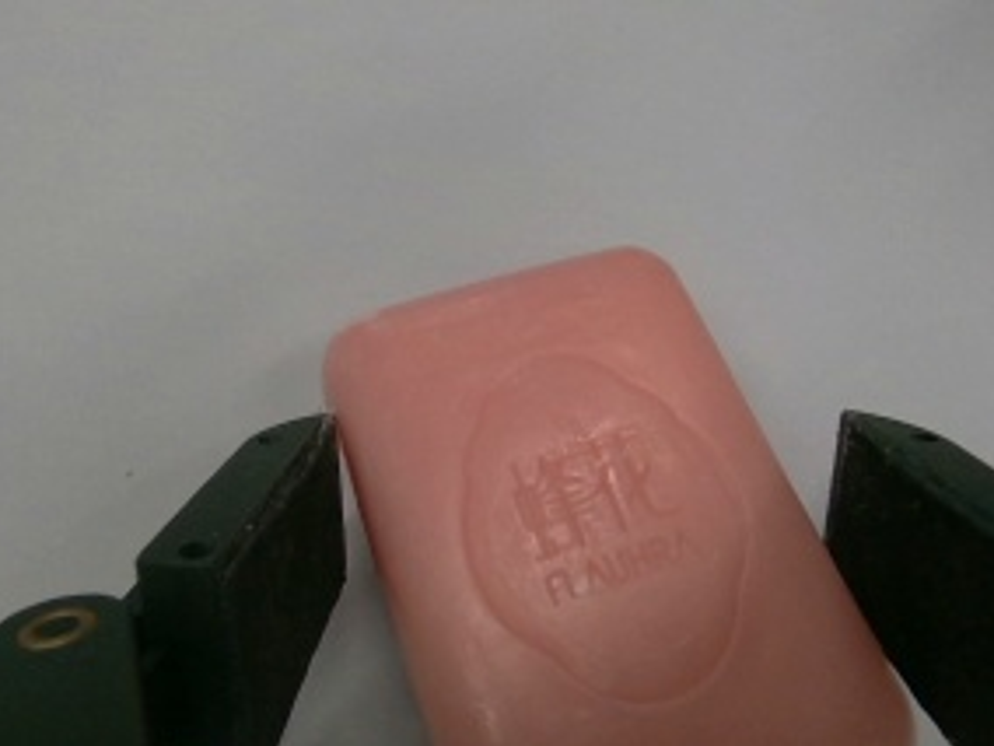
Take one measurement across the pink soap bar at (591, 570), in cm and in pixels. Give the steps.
Real span ≈ 4.9 cm
Edges: (398, 626), (798, 511)
Apparent span = sqrt((798 - 398)^2 + (626 - 511)^2) = 416 px
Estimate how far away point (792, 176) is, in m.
0.149
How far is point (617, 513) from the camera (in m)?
0.089
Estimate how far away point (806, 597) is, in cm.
8.6
